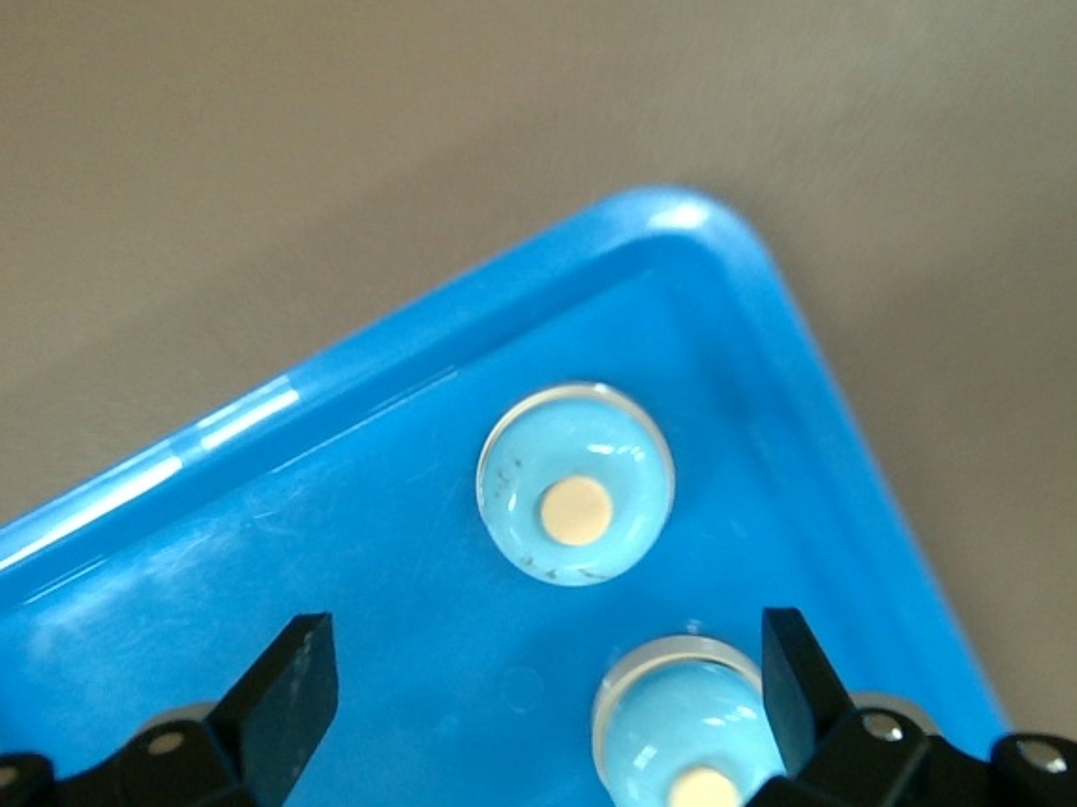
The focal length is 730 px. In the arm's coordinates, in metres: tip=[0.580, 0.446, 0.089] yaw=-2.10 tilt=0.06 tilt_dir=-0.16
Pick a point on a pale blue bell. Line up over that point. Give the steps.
Pale blue bell: at (573, 507)
Going straight down, the gripper lands at: (562, 555)
Offset right in the image ≈ 0.003 m
Offset up in the image ≈ 0.015 m
Image right, in the arm's axes = (cos(yaw), sin(yaw)) = (cos(-2.10), sin(-2.10)) = (-0.505, -0.863)
Image up, in the arm's axes = (-sin(yaw), cos(yaw)) = (0.863, -0.505)
Move = offset right × image right + offset up × image up = 0.003 × (-0.505, -0.863) + 0.015 × (0.863, -0.505) = (0.011, -0.010) m
Target = tip + move = (0.580, 0.446) + (0.011, -0.010) = (0.591, 0.436) m
Length of the move = √(0.011² + (-0.010)²) = 0.015 m
Lined up already (within 0.02 m)? 0.015 < 0.02, so yes
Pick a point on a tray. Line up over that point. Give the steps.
Tray: at (273, 528)
Going straight down, the gripper lands at: (562, 555)
Offset right in the image ≈ -0.102 m
Offset up in the image ≈ -0.002 m
Image right, in the arm's axes = (cos(yaw), sin(yaw)) = (cos(-2.10), sin(-2.10)) = (-0.505, -0.863)
Image up, in the arm's axes = (-sin(yaw), cos(yaw)) = (0.863, -0.505)
Move = offset right × image right + offset up × image up = -0.102 × (-0.505, -0.863) + (-0.002) × (0.863, -0.505) = (0.050, 0.089) m
Target = tip + move = (0.580, 0.446) + (0.050, 0.089) = (0.630, 0.535) m
Length of the move = √(0.050² + 0.089²) = 0.102 m
Lined up already (within 0.02 m)? 0.102 ≥ 0.02, so no
